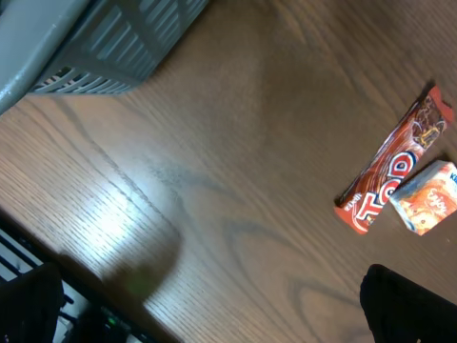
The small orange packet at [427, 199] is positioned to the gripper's right.
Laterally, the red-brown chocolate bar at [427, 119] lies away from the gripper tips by twenty-four centimetres to the right.
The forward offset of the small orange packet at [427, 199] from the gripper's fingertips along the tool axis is twenty-two centimetres.
